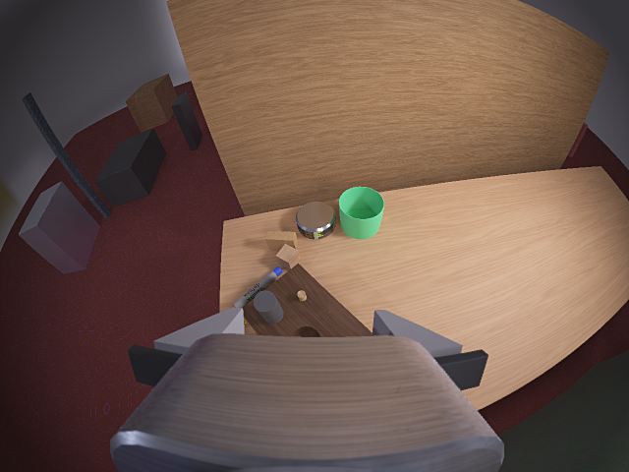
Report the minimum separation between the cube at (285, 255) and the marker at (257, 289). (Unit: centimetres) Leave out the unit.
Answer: 1
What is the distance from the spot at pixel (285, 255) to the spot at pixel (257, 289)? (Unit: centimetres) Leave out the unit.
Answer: 9
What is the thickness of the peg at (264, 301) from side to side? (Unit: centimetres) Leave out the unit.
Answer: 3
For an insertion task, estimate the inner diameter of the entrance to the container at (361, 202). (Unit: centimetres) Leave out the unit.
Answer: 9
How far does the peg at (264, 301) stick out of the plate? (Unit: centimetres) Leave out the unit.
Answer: 5
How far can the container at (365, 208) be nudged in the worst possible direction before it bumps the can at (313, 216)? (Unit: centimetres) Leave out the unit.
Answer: 1
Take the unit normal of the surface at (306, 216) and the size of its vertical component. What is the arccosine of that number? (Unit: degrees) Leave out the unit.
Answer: 0
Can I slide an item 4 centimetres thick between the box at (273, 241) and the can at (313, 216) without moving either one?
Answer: no
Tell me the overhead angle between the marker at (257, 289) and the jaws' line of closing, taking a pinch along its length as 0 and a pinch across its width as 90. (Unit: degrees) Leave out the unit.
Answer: 44
